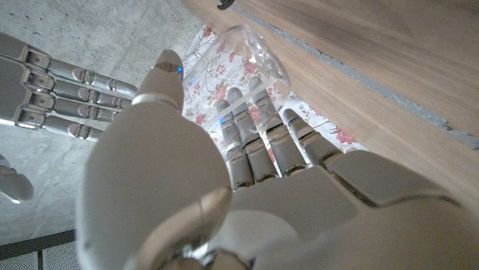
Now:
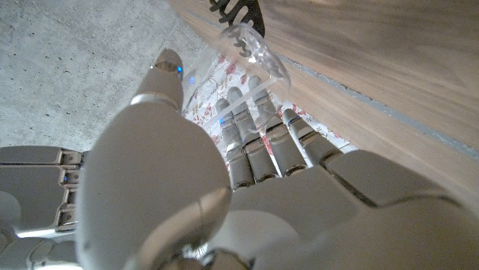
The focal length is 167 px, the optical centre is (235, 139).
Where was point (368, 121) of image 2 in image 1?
[342, 91]
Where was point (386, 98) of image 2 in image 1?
[354, 61]
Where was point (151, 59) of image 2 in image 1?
[133, 28]
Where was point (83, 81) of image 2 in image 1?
[56, 46]
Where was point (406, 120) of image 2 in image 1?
[371, 84]
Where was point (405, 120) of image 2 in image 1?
[370, 84]
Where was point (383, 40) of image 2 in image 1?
out of view
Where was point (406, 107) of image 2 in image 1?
[370, 69]
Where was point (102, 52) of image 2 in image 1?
[77, 14]
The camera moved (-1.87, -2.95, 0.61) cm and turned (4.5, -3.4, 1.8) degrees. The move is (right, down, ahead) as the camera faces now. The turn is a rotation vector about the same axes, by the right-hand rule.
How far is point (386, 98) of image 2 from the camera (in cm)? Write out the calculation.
In image 1: (354, 61)
Lens distortion: small, but non-square pixels can throw off triangulation
Depth by eye ≈ 17.3 cm
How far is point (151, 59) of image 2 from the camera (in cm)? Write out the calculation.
In image 1: (133, 28)
Lens distortion: small, but non-square pixels can throw off triangulation
Depth by eye ≈ 72.9 cm
